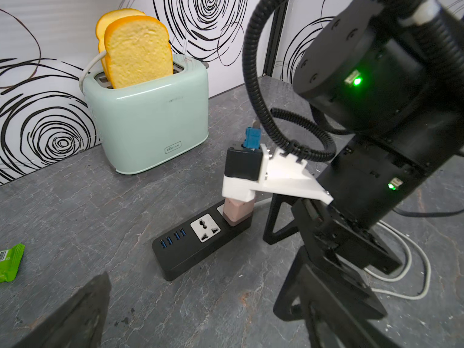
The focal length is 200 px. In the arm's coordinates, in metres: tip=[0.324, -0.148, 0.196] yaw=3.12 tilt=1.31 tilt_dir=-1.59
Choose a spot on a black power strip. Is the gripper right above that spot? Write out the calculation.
Black power strip: pixel (205, 232)
Where the gripper would land: below the image
Error right in the image ~ 0.004 m
Error up in the image ~ 0.125 m
Image right, in the arm's axes = (cos(yaw), sin(yaw)) = (cos(3.12), sin(3.12)) = (-1.000, 0.022)
Image up, in the arm's axes = (-sin(yaw), cos(yaw)) = (-0.022, -1.000)
Move = error right * image right + error up * image up = 0.004 * (-1.000, 0.022) + 0.125 * (-0.022, -1.000) = (-0.007, -0.125) m
New position = tip + move = (0.324, -0.148) + (-0.007, -0.125) = (0.317, -0.273) m
Distance to move = sqrt((-0.007)**2 + (-0.125)**2) = 0.125 m
Lined up (within 0.02 m)? 0.125 >= 0.02, so no
